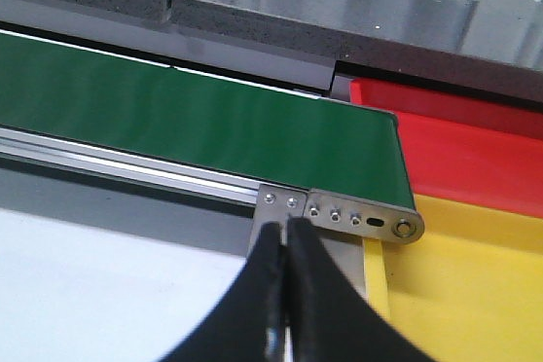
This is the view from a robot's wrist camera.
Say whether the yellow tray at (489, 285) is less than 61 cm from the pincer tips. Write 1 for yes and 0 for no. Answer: 1
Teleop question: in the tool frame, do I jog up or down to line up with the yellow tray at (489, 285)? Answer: down
